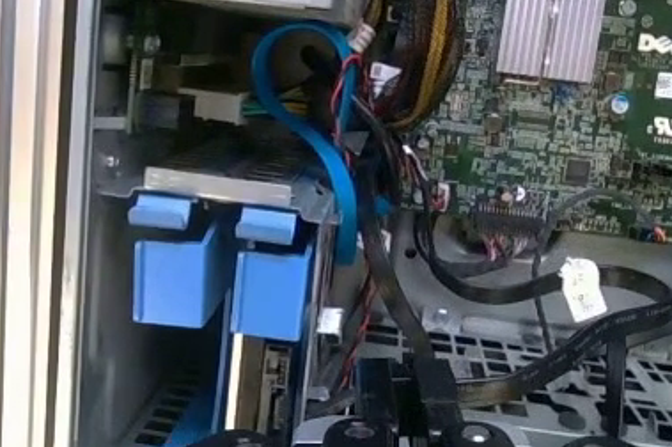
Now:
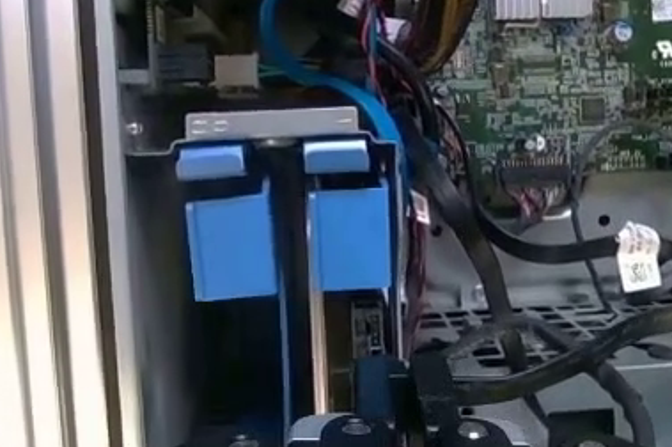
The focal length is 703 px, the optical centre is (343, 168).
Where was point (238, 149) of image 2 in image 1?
[186, 205]
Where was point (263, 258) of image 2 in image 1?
[194, 297]
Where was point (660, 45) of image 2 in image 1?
[657, 121]
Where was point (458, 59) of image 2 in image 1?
[455, 102]
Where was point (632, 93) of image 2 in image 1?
[619, 162]
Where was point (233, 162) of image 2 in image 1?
[177, 217]
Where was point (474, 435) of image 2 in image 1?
on the gripper
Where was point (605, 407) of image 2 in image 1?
out of view
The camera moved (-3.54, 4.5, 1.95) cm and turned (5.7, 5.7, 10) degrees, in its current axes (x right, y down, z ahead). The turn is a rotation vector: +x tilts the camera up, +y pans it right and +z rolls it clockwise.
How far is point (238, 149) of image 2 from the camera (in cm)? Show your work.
Same point in image 1: (186, 205)
Lens distortion: small
With the camera's turn undone = (186, 205) rotated by (-5.7, -5.7, -10) degrees = (124, 312)
Parallax in y = 312 - 149 = 163 px
Pixels from centre = 312 - 168 = 144 px
Depth = (focal length · move down - pixels from centre · move ahead) / parallax = (703 · 4.5 - 144 · 1.95) / 163 = (3163.5 - 280.8) / 163 = 2882.7 / 163 = 17.7 cm
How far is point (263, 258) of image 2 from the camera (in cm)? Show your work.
Same point in image 1: (194, 297)
Lens distortion: small
With the camera's turn undone = (194, 297) rotated by (-5.7, -5.7, -10) degrees = (147, 407)
Parallax in y = 407 - 258 = 149 px
Pixels from centre = 407 - 168 = 239 px
Depth = (focal length · move down - pixels from centre · move ahead) / parallax = (703 · 4.5 - 239 · 1.95) / 149 = (3163.5 - 466.05) / 149 = 2697.45 / 149 = 18.1 cm
